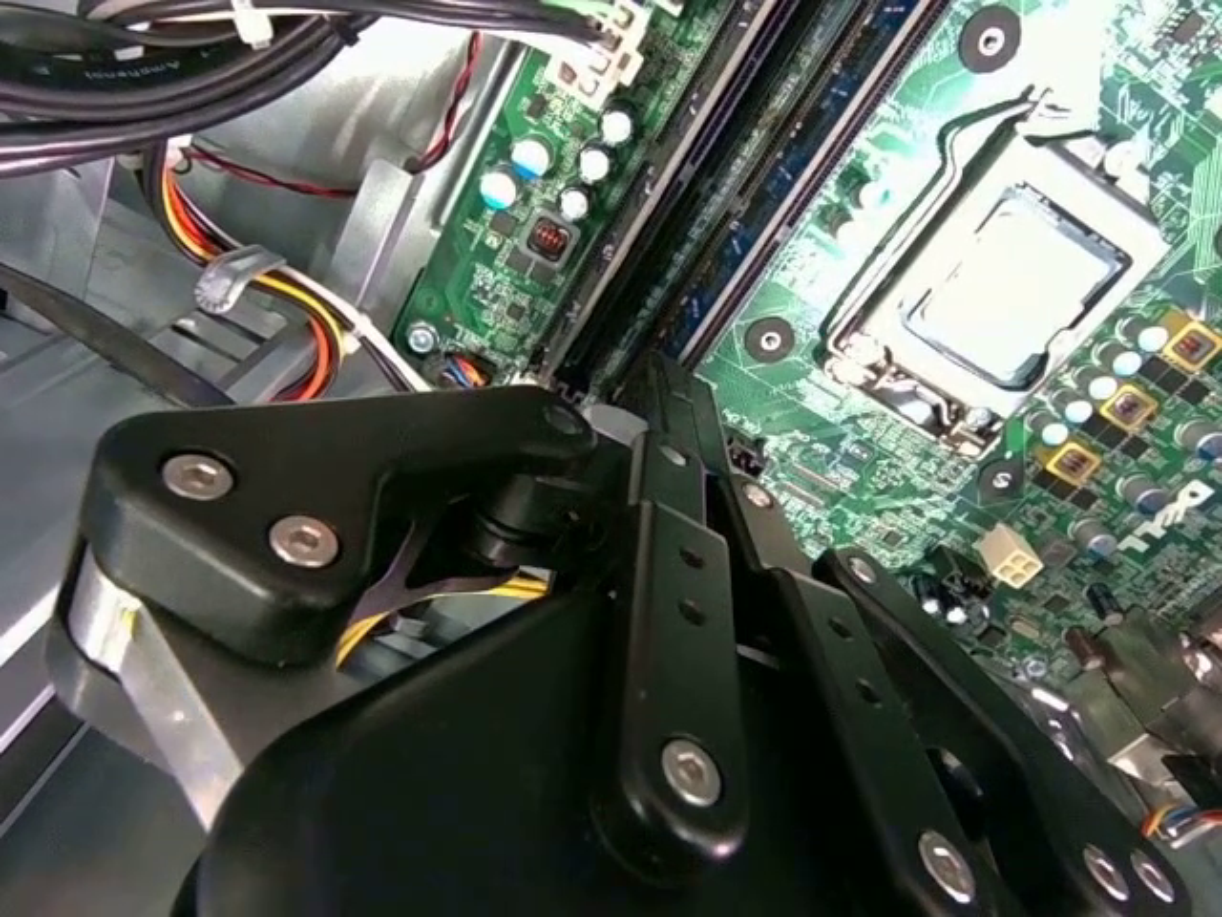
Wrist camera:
Question: How broad is the processor socket seen at 1024,243? Use metres.
Answer: around 0.053 m

